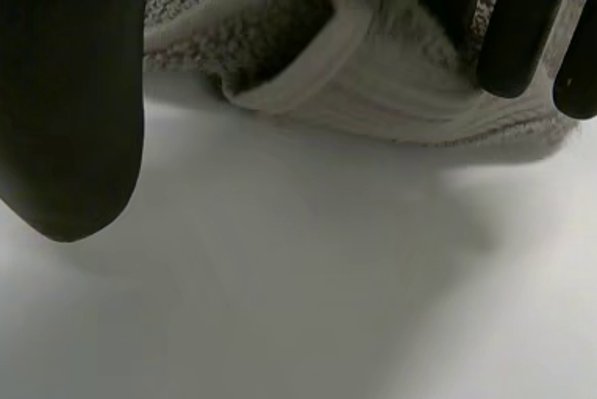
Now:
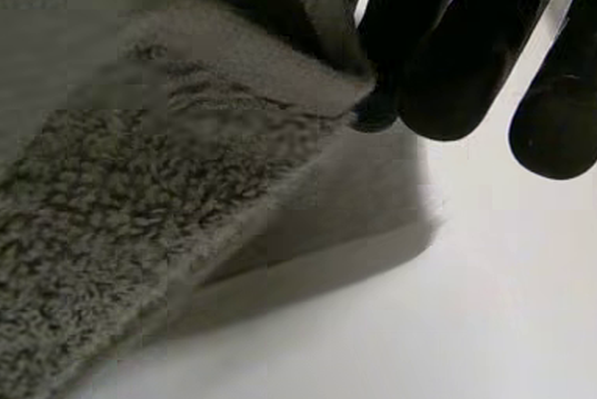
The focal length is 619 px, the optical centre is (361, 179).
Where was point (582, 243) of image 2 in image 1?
out of view
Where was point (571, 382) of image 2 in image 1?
out of view
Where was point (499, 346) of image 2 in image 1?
out of view
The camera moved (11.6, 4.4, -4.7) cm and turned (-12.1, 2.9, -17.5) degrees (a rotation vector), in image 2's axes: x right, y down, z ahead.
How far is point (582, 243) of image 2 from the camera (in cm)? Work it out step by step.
Match in image 1: out of view, so can't triangulate
Depth by eye ≈ 46.7 cm
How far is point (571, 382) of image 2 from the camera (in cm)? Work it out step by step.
Match in image 1: out of view, so can't triangulate
Depth by eye ≈ 38.2 cm
